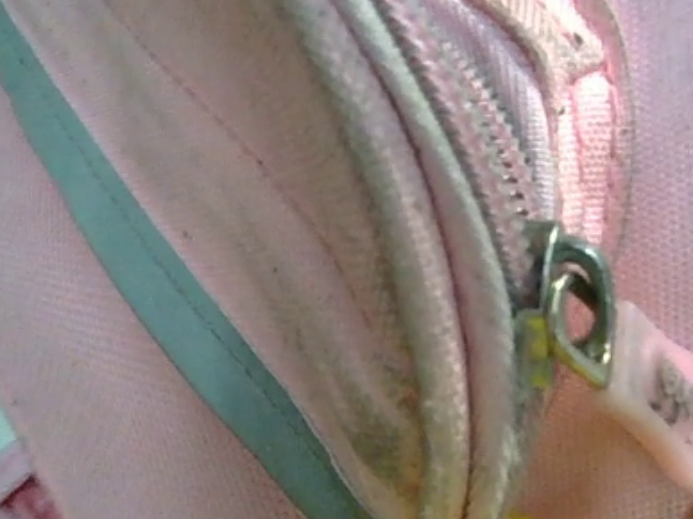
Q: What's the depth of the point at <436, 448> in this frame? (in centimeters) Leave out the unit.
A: 7.1
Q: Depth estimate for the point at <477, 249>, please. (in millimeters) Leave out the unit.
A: 72
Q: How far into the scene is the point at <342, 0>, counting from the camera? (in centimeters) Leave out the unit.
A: 7.4
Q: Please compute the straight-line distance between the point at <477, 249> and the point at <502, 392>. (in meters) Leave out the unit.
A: 0.015
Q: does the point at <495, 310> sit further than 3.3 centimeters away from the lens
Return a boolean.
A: true
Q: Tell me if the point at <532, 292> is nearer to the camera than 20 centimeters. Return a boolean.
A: true
